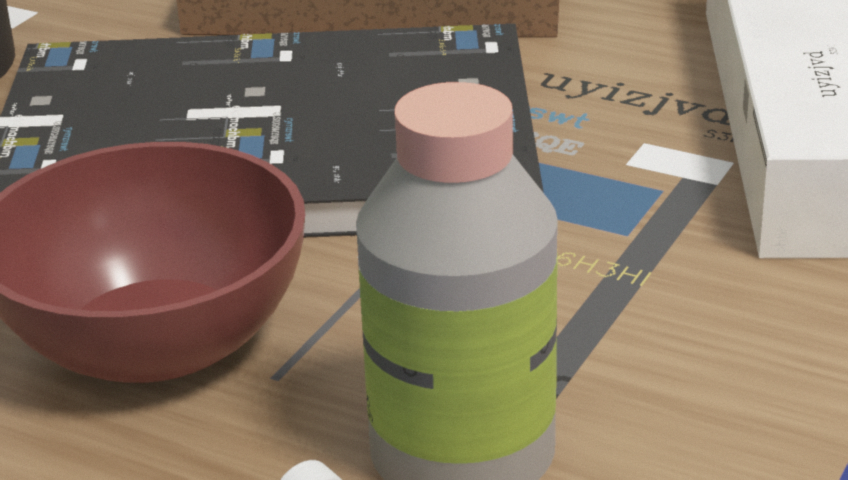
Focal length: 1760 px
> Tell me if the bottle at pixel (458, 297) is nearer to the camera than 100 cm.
Yep
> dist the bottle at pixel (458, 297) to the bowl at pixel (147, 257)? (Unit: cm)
17
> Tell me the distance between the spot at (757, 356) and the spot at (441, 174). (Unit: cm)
15
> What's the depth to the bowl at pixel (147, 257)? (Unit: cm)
58
